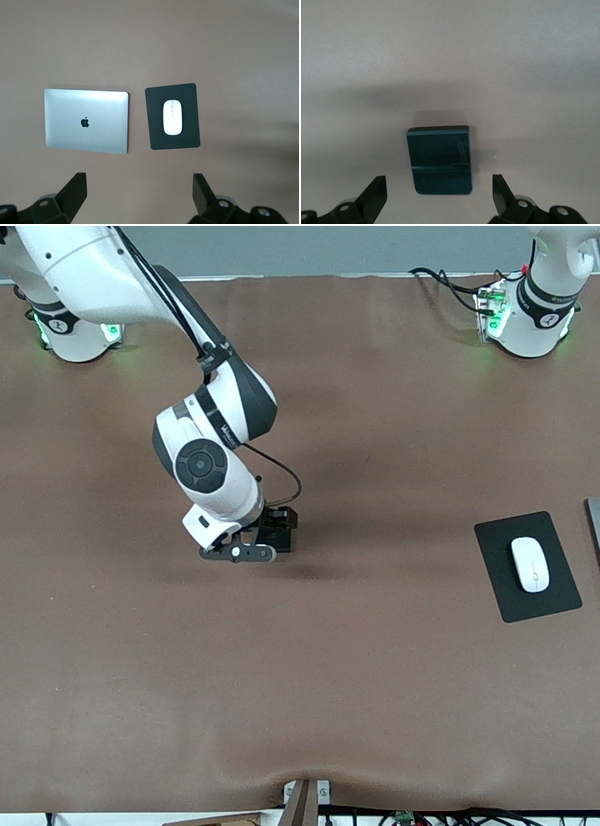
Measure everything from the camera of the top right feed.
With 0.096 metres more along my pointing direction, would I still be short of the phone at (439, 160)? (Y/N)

N

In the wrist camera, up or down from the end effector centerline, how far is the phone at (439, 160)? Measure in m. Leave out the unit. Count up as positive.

+0.001

